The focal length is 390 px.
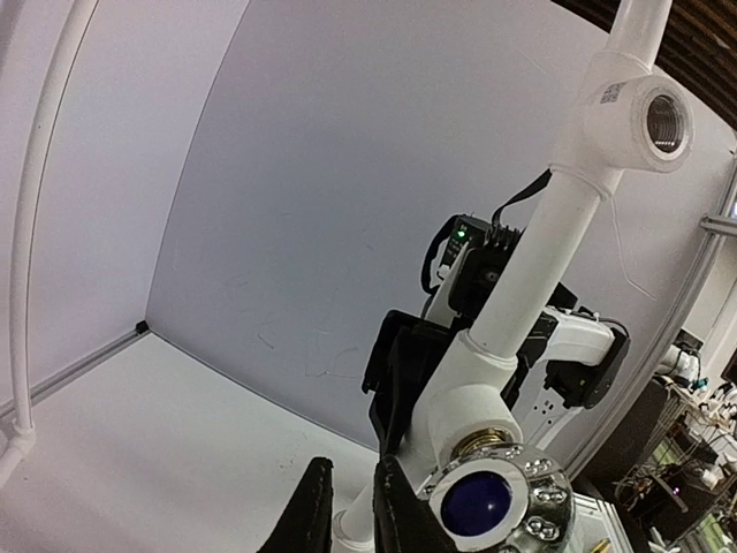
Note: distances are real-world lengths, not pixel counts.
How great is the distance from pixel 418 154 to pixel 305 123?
0.699 ft

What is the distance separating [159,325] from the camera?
32.74 inches

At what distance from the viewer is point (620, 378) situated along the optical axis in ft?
2.241

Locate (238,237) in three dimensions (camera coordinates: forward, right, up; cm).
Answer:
(75.5, -23.9, 6.3)

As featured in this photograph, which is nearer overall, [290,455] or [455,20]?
[455,20]

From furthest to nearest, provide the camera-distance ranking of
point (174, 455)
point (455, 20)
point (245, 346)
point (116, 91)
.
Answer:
point (245, 346) → point (455, 20) → point (174, 455) → point (116, 91)

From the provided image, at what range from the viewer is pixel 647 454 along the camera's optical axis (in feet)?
7.103

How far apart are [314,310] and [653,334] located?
2.327 feet

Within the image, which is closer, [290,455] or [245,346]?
[290,455]

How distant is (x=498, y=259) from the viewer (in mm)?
200

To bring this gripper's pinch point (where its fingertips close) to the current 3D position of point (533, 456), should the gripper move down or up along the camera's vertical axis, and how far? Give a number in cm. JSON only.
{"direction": "down", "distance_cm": 1.9}

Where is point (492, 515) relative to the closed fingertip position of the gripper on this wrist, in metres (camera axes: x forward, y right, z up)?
(0.017, 0.045, -0.032)

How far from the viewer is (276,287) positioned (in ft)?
2.505

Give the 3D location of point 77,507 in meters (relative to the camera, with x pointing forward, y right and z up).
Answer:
(0.370, -0.384, -0.324)

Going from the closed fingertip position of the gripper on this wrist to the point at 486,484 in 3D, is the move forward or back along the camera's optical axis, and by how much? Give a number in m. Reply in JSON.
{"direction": "forward", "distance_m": 0.027}

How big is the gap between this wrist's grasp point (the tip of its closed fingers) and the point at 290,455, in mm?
657

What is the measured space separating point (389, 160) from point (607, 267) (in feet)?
1.500

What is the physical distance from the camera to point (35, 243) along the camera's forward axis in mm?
431

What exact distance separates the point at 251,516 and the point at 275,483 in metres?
0.089

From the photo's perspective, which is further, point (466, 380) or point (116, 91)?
point (116, 91)

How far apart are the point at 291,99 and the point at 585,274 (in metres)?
0.637

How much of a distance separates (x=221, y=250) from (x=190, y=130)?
0.830 ft

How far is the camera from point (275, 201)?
0.725 meters

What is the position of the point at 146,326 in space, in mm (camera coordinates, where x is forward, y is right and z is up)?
(836, -505, -136)

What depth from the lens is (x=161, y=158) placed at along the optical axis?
656mm

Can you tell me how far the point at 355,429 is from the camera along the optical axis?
2.604 ft

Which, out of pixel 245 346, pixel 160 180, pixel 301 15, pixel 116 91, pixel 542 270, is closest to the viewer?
pixel 542 270
